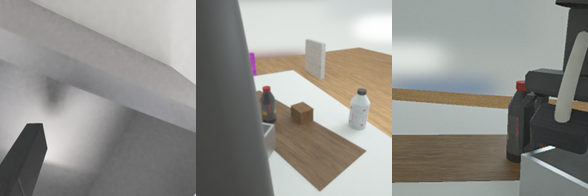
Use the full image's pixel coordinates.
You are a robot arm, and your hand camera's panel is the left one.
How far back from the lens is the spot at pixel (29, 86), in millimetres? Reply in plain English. Looking through the camera, the spot at pixel (29, 86) is about 135 millimetres away.
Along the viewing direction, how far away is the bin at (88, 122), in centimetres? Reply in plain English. The range from the camera to the bin at (88, 122) is 15.1 centimetres.
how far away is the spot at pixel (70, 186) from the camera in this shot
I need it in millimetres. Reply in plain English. Relative to the camera, the spot at pixel (70, 186) sits at a depth of 184 millimetres.
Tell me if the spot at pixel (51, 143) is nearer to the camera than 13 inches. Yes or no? Yes
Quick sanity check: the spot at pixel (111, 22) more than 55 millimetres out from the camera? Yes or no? Yes
